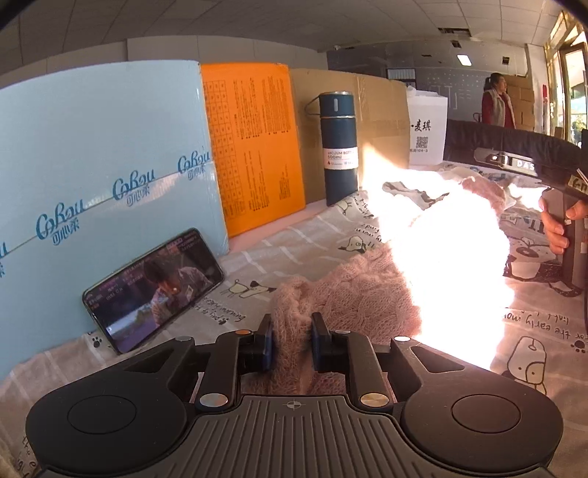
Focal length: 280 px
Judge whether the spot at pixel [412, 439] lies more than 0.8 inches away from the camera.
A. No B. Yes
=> B.
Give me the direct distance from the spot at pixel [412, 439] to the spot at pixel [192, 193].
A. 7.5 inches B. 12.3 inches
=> B.
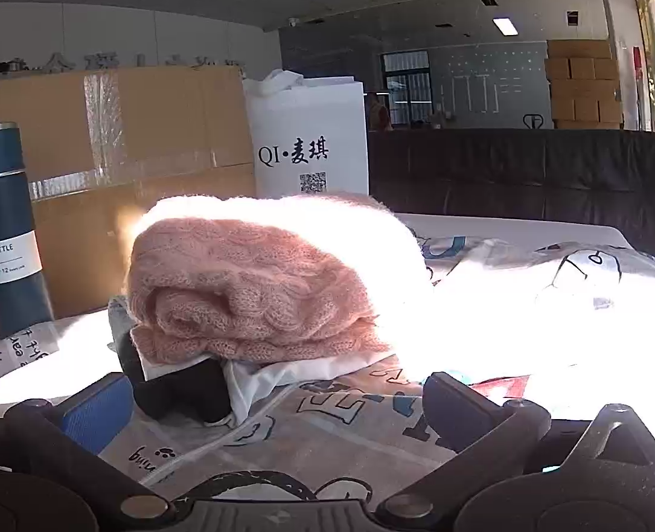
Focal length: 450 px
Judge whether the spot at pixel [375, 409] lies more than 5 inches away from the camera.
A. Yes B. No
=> A.
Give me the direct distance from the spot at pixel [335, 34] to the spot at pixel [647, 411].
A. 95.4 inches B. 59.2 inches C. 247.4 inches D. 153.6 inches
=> C.
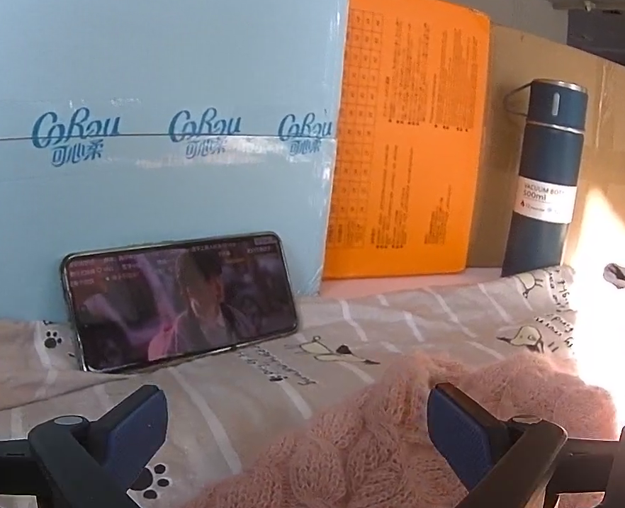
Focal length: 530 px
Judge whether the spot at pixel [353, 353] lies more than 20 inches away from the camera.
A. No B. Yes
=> A.
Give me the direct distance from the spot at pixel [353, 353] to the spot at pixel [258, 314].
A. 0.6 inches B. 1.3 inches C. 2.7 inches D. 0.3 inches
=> C.
